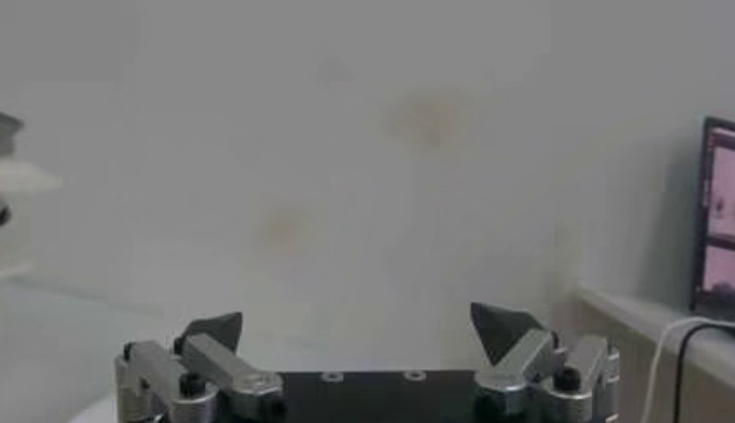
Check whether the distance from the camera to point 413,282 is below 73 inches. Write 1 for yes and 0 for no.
1
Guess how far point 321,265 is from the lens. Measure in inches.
29.6
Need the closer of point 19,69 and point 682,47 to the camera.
point 19,69
